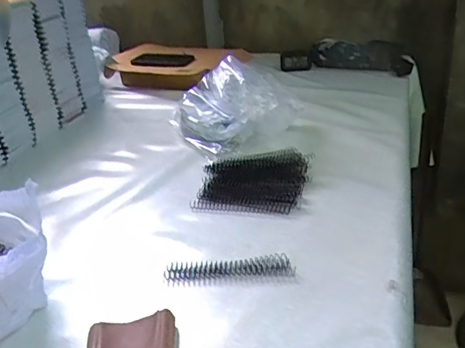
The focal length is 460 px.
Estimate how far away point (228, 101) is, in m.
0.840
